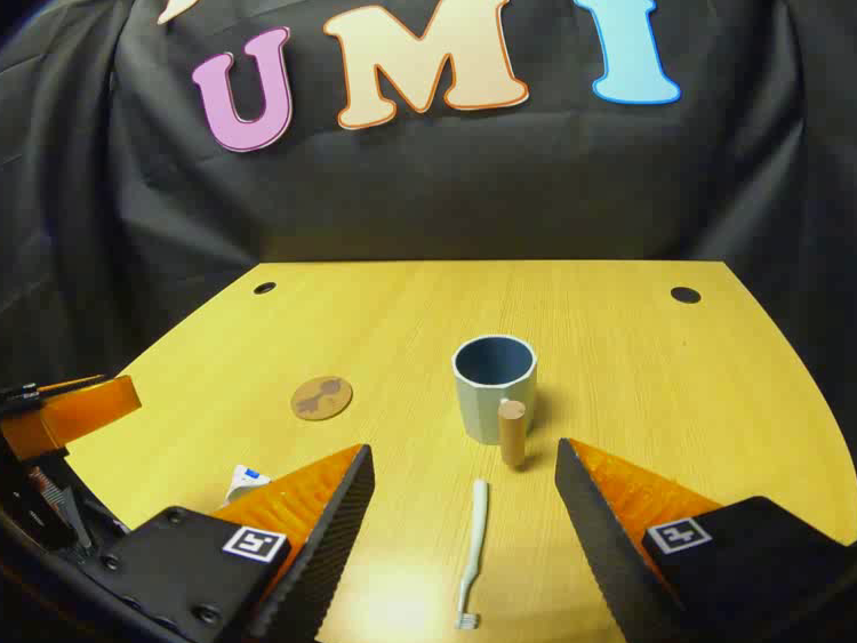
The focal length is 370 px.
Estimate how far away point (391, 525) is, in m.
0.27
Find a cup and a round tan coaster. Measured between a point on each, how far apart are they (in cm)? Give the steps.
Cup: at (493, 363), depth ≈ 38.6 cm
Round tan coaster: at (320, 398), depth ≈ 43.5 cm
Offset in the image plane ≈ 22.7 cm
Depth offset = 43.5 - 38.6 = 4.9 cm
Distance = √(offset in the image plane² + depth offset²) = √(22.7² + 4.9²) = 23.2 cm
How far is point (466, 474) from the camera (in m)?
0.32
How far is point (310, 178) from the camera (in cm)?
70.8
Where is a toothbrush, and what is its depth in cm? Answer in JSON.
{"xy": [478, 503], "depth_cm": 28.4}
